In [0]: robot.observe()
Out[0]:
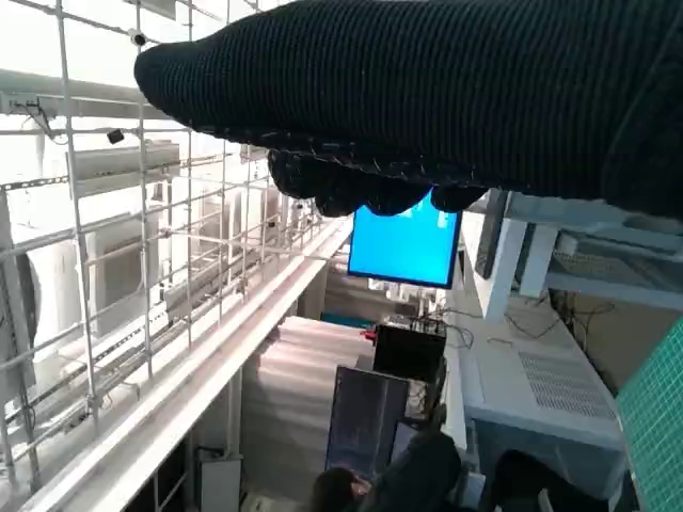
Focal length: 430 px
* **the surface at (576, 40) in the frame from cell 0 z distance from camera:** 52 mm
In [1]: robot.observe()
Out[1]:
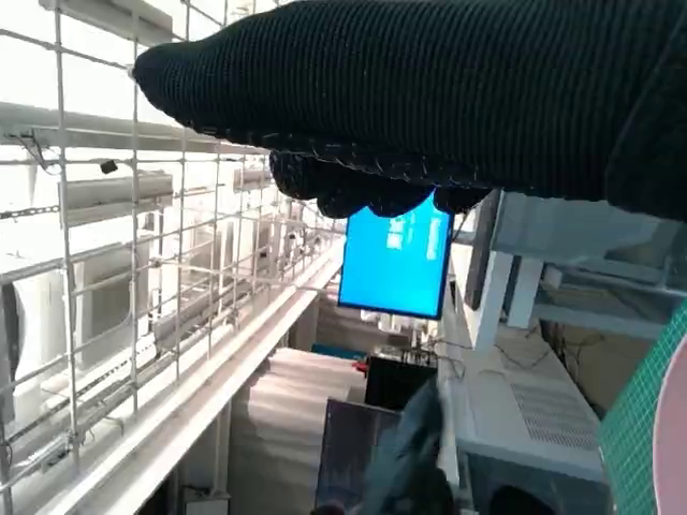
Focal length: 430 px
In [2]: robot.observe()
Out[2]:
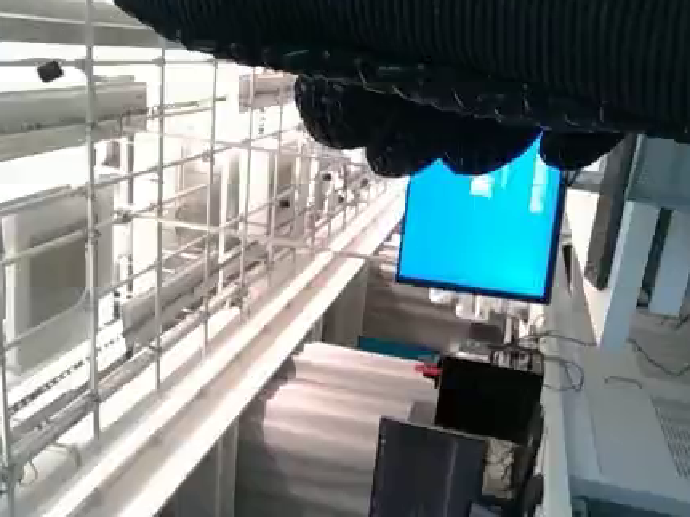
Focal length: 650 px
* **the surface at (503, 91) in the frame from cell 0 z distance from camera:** 56 mm
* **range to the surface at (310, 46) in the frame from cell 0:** 62 mm
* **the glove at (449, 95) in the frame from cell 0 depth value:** 58 mm
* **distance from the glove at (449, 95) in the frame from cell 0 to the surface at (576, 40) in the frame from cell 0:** 16 mm
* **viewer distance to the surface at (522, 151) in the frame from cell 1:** 59 mm
